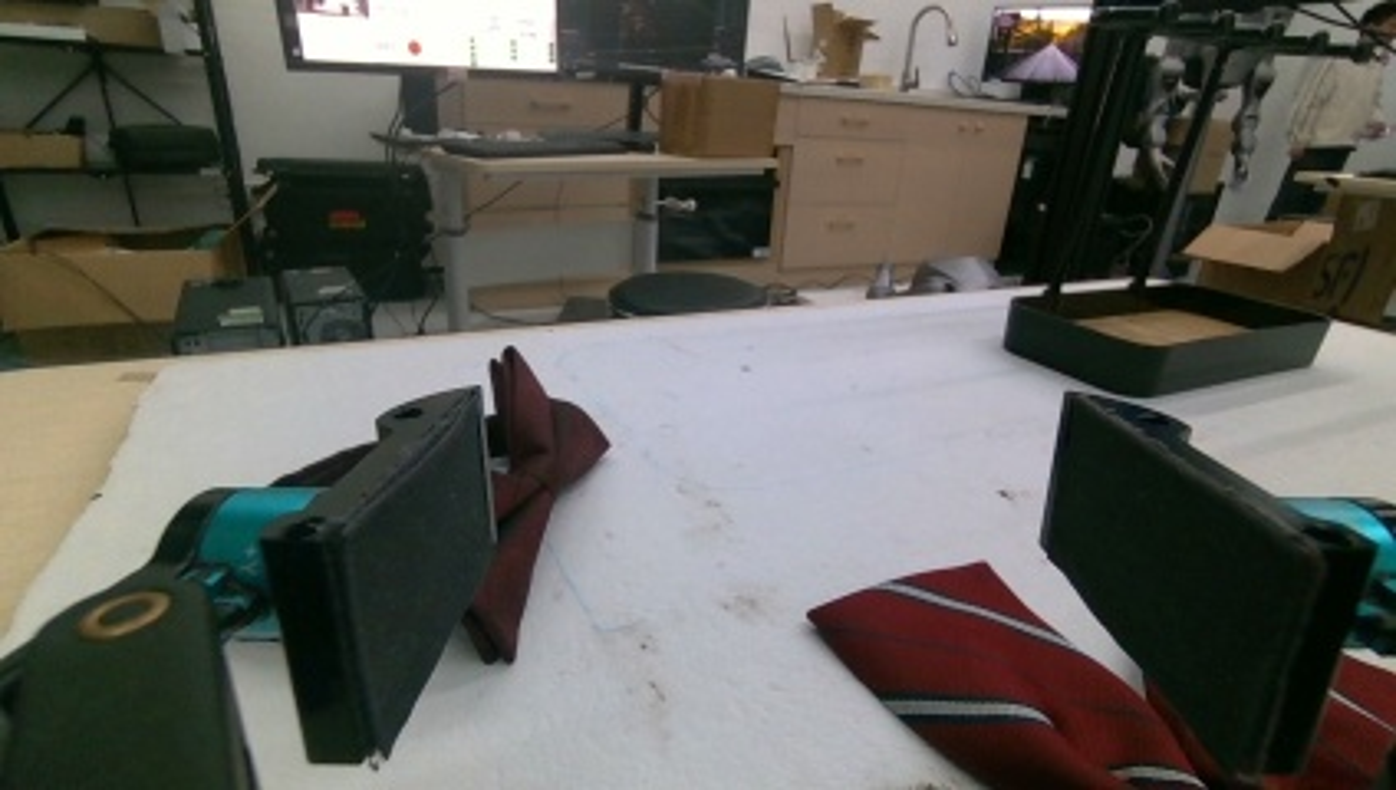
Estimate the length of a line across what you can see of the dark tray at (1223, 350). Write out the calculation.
Actual size ≈ 19.7 cm
Opposite edges: (1005, 342), (1318, 342)
Size in the image = 1318 − 1005 = 313 px
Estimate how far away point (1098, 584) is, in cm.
8.9
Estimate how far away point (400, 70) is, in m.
1.470
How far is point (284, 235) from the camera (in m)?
2.330
